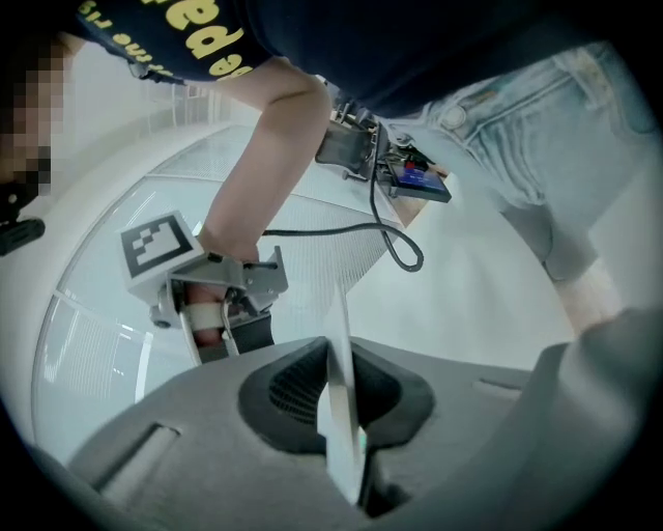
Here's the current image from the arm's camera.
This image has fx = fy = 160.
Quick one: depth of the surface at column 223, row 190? 0.133 metres
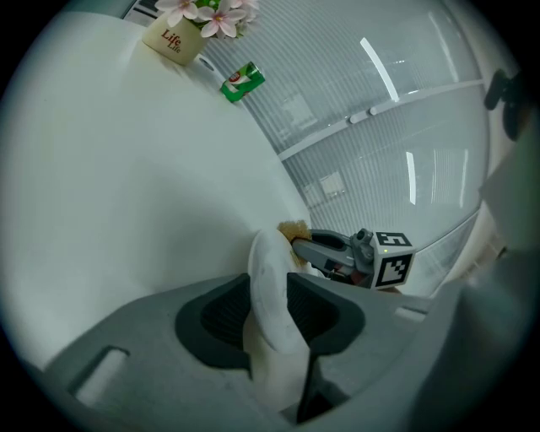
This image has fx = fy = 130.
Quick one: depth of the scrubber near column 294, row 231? 0.207 metres
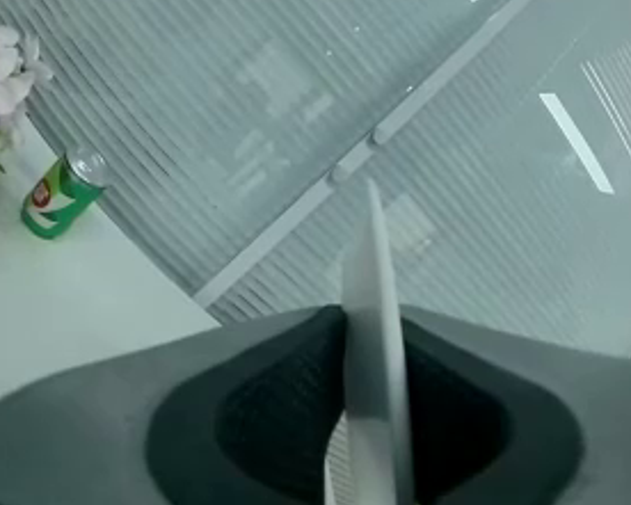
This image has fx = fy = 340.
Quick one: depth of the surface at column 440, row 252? 0.674 metres
